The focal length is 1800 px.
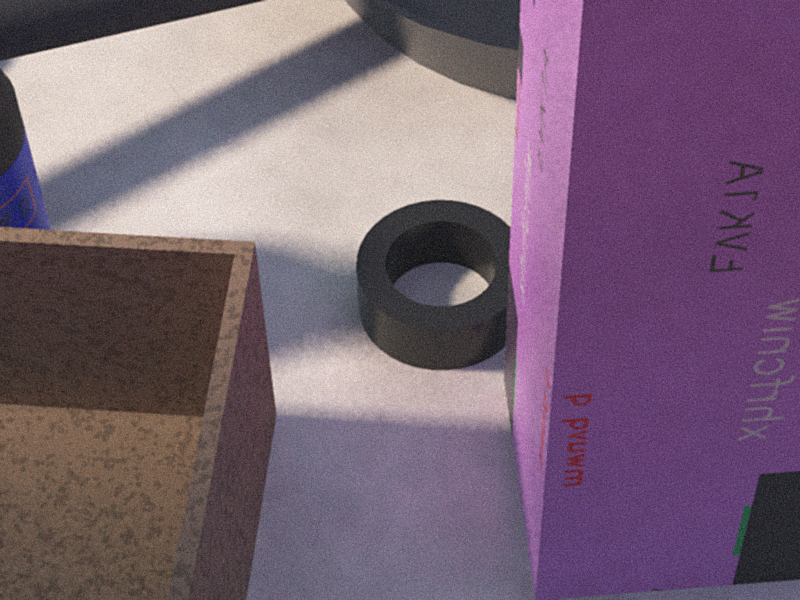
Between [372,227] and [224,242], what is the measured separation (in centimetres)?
8.5

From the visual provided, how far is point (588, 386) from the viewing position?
397mm

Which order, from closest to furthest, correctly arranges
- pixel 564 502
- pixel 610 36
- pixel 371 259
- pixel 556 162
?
1. pixel 610 36
2. pixel 556 162
3. pixel 564 502
4. pixel 371 259

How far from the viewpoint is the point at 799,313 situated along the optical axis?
0.382 meters

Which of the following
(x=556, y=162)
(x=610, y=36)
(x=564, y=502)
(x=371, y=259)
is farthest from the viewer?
(x=371, y=259)

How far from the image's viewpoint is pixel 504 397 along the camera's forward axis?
511 millimetres

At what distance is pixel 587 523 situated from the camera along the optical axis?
441 millimetres

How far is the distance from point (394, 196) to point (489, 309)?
6.9 cm

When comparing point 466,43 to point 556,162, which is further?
point 466,43

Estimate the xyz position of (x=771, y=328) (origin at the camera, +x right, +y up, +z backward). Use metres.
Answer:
(0.079, -0.006, -0.385)

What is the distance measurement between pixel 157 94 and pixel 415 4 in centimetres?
9.3

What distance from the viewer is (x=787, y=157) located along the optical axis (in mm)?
343

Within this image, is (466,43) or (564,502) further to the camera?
(466,43)

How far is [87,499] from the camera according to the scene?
489 millimetres

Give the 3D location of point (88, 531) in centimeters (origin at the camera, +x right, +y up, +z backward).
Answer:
(-8.3, -6.2, -48.3)

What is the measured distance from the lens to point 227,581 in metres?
0.439

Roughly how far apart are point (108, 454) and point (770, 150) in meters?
0.229

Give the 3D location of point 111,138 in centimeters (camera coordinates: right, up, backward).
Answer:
(-9.3, 5.2, -57.8)

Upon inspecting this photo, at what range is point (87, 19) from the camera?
540 millimetres

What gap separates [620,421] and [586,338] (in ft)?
0.110

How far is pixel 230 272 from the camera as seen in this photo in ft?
1.489

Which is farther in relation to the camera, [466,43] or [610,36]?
[466,43]

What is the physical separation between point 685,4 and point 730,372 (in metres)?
0.111
